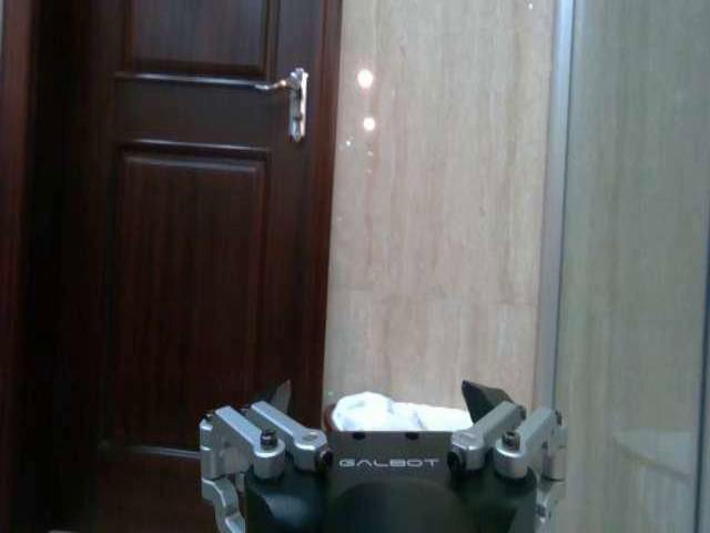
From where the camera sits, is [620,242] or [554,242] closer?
[620,242]

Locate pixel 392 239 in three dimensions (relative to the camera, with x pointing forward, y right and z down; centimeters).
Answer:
(86.1, 7.8, -5.7)

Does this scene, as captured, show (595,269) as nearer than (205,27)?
Yes

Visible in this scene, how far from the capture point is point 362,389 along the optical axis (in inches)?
33.70

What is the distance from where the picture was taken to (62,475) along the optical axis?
0.966 meters

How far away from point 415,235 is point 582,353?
1.295 feet

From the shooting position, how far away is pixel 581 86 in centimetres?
78.9

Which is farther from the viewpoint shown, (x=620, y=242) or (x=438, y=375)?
(x=438, y=375)

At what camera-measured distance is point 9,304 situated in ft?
2.804

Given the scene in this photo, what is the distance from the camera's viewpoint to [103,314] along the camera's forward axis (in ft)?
3.176

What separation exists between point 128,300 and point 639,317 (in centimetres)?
115.5

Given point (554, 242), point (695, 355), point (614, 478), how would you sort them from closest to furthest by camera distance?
point (695, 355)
point (614, 478)
point (554, 242)

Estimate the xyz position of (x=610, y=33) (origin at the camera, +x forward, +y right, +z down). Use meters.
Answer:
(0.694, 0.489, -0.346)

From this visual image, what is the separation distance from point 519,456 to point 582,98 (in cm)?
85.3

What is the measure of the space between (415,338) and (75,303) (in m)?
0.919

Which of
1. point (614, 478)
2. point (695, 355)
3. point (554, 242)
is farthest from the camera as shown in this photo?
point (554, 242)

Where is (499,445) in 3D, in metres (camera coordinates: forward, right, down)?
(0.132, 0.052, 0.049)

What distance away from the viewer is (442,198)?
2.826 ft

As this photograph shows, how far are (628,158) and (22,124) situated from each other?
130.9 centimetres

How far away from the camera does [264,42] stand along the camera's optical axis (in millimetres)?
971

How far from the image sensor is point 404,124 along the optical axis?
865 mm

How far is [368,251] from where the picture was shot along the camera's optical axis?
0.861 metres

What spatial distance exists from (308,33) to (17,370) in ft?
3.209
